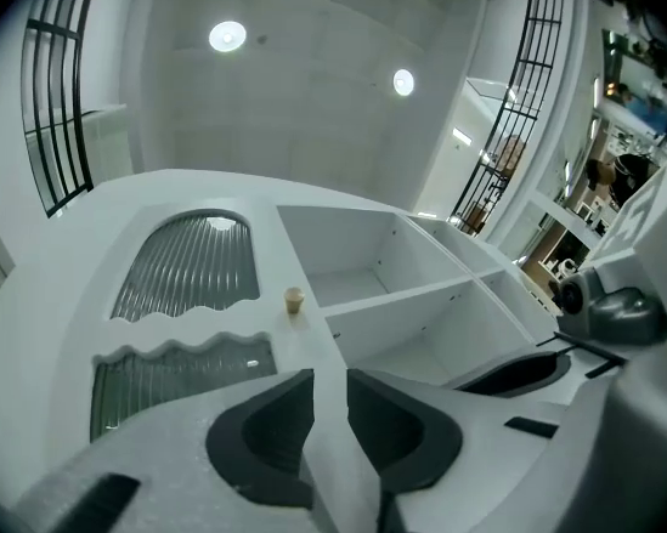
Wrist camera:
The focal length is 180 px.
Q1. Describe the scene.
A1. A gripper with dark jaw tips is in front of a white cabinet that has a door with wavy-edged, ribbed glass panels and a small tan knob. Beside the door are white shelf compartments. Behind is a bright indoor space with round ceiling lights, black metal bars and a cluttered area at the right.

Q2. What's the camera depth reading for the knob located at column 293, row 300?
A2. 0.17m

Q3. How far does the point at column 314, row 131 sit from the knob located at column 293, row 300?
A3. 4.13m

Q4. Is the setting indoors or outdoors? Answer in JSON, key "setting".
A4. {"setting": "indoors"}

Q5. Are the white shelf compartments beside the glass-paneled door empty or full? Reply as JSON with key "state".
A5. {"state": "empty"}

